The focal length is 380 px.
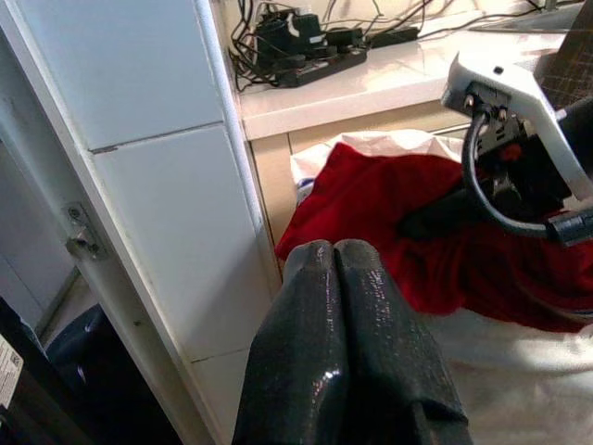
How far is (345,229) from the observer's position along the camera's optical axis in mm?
272

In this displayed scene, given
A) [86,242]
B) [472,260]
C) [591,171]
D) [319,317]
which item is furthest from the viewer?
[86,242]

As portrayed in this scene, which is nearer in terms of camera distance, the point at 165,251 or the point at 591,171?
the point at 591,171

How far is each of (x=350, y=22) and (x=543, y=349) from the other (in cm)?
94.1

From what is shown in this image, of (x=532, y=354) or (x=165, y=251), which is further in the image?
(x=165, y=251)

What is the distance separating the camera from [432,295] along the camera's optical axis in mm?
256

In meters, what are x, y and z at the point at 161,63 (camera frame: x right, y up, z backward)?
(-0.106, 0.127, -0.286)

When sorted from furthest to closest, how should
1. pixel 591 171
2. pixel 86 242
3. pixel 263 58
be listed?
1. pixel 263 58
2. pixel 86 242
3. pixel 591 171

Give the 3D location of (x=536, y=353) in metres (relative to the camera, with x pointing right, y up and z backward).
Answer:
(0.166, -0.088, -0.259)

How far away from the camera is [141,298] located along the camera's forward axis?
15.37 inches

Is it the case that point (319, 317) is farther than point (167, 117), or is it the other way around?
point (167, 117)

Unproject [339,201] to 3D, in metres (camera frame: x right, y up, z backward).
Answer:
(0.030, 0.019, -0.275)

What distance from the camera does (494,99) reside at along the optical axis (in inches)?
7.33

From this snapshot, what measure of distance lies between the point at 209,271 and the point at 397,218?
0.711 feet

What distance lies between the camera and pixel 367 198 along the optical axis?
27.0cm

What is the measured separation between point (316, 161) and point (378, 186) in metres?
0.228

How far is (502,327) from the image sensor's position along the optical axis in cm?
26.5

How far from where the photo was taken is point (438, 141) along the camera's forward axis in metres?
0.519

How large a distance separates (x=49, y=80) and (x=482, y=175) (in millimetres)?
310

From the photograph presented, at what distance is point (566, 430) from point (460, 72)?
0.916 ft

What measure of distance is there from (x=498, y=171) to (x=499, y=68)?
5.6 cm

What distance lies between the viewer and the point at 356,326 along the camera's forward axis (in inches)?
2.49

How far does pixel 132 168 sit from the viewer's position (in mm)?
322
